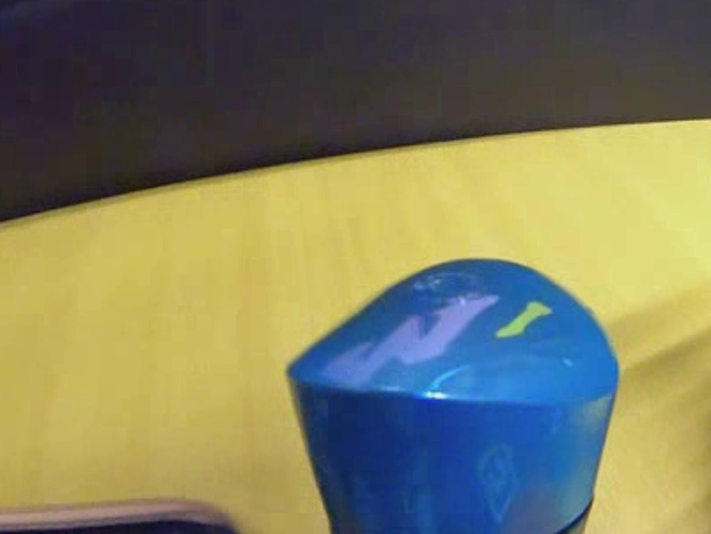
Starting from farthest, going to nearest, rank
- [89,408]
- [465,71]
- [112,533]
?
1. [465,71]
2. [89,408]
3. [112,533]

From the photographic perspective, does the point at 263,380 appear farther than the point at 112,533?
Yes

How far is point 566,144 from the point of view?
0.59 m

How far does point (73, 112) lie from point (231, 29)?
0.16 metres

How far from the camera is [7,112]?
428 millimetres

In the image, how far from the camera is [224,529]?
0.28 meters

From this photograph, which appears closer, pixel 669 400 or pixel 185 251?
pixel 669 400

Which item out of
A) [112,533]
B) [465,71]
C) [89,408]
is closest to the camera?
[112,533]

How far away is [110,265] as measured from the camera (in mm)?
494

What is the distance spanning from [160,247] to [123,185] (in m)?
0.10

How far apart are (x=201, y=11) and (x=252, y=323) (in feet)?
0.93

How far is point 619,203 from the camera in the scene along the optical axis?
1.656 ft

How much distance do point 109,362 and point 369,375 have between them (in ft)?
1.29

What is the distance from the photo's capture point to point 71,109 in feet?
1.47

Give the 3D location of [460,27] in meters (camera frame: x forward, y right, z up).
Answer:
(0.470, 0.083, 0.245)

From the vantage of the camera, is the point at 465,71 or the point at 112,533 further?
the point at 465,71

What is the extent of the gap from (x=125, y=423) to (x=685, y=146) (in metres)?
0.65

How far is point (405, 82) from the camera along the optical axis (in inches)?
20.27

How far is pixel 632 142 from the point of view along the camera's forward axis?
1.938 ft

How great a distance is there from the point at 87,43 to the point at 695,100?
0.65m

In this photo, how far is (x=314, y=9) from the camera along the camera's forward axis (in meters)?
0.43

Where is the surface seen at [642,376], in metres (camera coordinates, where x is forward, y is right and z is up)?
(0.354, 0.195, -0.087)

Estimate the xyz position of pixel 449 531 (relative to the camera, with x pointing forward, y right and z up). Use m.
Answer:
(0.078, 0.012, -0.046)
